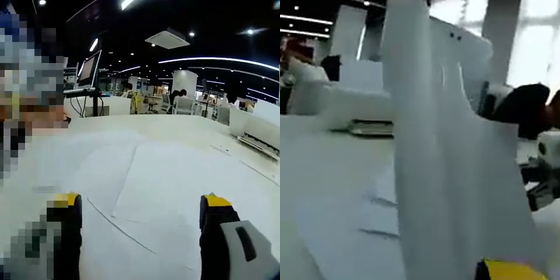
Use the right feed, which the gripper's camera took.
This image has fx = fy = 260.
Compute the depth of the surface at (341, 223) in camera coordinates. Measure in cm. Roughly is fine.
About 35 centimeters.
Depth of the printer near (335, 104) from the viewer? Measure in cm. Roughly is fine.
It's about 87 centimeters away.
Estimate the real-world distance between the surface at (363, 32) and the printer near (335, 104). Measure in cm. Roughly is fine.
Close to 491 centimeters.
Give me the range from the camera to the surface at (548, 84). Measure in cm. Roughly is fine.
The camera is 274 centimeters from the surface at (548, 84).
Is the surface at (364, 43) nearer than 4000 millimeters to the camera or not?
No
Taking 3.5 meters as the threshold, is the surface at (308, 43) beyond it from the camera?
Yes
